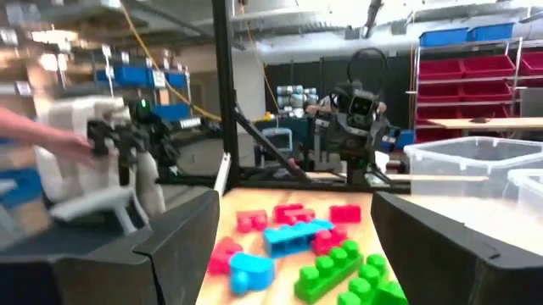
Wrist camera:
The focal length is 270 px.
Query: Does moving the red two-stud block at (x=226, y=248) leftward, as the camera sees it, eat into the gap between it and the green block at (x=336, y=265)?
Result: no
Query: For a viewer looking at a mirror reflection of this photo, which item sits on the left-hand side, the red two-stud block at (x=226, y=248) or the green block at (x=336, y=265)?
Result: the green block
